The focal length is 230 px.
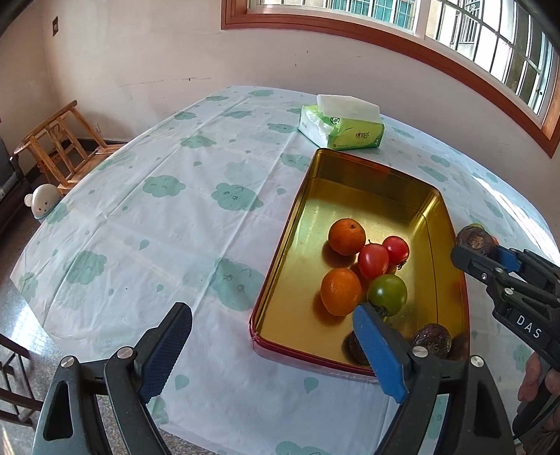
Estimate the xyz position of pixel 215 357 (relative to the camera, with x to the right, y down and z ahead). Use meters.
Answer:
(-0.049, 0.099, 0.150)

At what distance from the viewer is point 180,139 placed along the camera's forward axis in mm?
363

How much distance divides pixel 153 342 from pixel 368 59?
3.016 ft

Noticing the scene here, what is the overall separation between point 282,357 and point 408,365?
0.323ft

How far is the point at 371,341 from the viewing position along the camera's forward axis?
0.084 meters

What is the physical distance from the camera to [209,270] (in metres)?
0.200

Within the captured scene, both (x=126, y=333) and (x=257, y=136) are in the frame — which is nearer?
(x=126, y=333)

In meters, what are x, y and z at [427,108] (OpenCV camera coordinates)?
(0.547, -0.453, 0.633)

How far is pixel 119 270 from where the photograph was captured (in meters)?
0.188

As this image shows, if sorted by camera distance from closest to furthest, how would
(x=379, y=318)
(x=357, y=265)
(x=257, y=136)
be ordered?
(x=379, y=318) → (x=357, y=265) → (x=257, y=136)

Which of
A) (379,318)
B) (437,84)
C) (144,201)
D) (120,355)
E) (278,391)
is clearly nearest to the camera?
(120,355)

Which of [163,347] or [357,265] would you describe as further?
[357,265]

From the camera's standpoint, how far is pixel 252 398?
132 mm

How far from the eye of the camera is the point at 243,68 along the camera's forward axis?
2.566 feet

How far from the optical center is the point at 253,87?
601 mm

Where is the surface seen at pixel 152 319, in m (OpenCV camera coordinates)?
(-0.110, 0.078, 0.162)

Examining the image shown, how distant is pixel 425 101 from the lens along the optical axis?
0.620 meters

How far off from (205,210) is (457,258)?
25.5 centimetres

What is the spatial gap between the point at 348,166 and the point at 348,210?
0.058 metres

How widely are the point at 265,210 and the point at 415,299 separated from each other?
19.1cm

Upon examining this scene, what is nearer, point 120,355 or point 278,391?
point 120,355

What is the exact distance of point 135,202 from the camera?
0.252 m

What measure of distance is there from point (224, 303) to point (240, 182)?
161 millimetres
